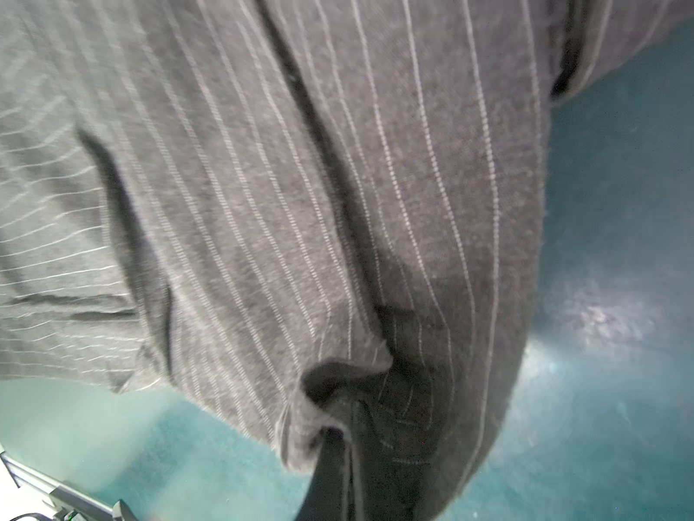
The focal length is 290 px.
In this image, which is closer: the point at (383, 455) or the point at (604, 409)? the point at (383, 455)
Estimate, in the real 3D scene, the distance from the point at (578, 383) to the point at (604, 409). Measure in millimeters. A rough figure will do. around 11 mm
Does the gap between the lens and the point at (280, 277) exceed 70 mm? yes
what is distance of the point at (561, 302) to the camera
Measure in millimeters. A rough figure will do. around 97 mm
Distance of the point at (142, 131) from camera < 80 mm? no
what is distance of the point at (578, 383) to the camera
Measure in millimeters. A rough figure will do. around 102 mm
